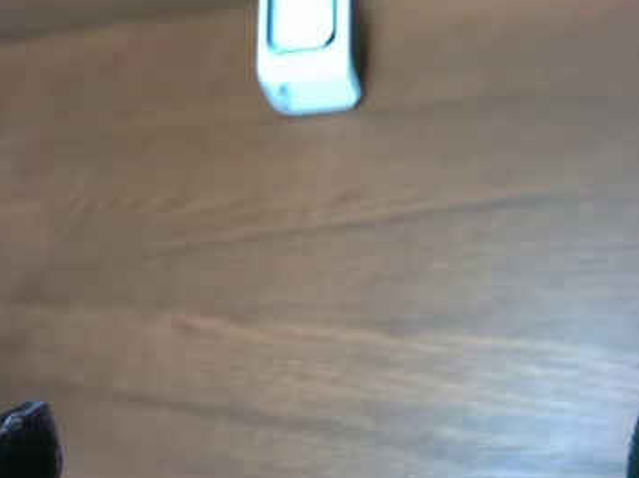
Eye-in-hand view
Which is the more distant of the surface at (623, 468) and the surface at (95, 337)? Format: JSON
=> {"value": "surface at (95, 337)"}
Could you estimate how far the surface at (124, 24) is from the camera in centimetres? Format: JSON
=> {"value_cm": 76.1}
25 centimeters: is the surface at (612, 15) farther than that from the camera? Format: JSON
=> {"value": true}
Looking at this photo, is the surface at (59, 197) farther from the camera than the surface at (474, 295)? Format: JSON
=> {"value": true}
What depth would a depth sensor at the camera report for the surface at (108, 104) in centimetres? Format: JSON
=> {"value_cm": 70.8}
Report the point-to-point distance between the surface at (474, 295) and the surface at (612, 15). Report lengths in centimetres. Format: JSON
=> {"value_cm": 28.4}
